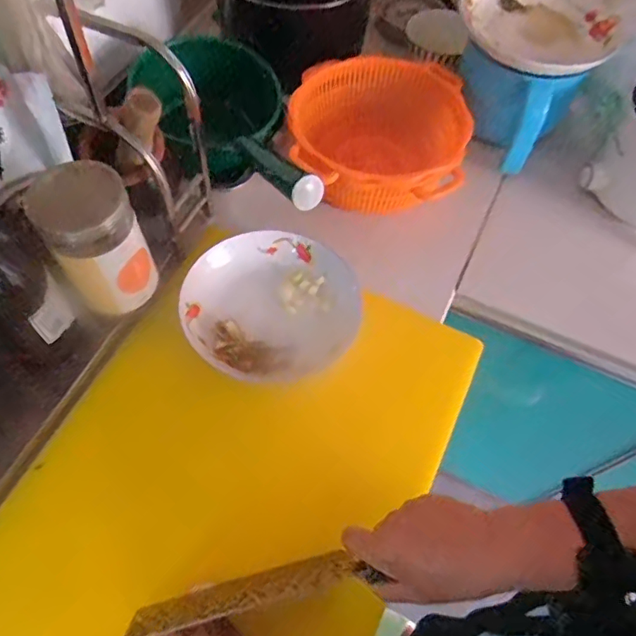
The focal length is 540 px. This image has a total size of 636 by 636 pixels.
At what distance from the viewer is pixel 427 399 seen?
640mm

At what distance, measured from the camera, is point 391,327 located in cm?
62.2

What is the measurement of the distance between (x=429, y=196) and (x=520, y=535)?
16.09 inches

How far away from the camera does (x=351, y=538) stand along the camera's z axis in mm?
428

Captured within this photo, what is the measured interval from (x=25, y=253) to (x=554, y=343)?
587 mm

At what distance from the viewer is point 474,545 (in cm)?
38.3

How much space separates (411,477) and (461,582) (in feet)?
0.89

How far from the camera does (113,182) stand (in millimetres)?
486

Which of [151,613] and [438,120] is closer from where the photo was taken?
[151,613]

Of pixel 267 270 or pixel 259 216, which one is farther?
pixel 259 216

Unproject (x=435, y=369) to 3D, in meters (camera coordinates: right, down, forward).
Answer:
(0.134, 0.061, 0.630)

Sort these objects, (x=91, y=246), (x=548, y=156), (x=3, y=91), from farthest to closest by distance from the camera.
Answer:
(x=548, y=156) > (x=3, y=91) > (x=91, y=246)

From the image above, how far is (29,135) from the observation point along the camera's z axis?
552 millimetres

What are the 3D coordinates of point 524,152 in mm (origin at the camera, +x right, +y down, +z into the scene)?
(265, -211, 734)

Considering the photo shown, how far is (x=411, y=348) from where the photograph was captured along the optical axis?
0.63 metres

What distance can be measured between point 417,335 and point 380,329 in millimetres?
41

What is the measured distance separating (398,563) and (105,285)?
0.35m

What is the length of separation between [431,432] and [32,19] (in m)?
0.58

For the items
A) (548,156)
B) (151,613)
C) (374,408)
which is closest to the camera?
(151,613)

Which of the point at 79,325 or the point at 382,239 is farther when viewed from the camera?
the point at 382,239

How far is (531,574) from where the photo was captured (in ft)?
1.20

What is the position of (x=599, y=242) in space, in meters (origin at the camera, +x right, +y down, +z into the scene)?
(0.382, -0.100, 0.773)

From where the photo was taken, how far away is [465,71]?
0.77 meters
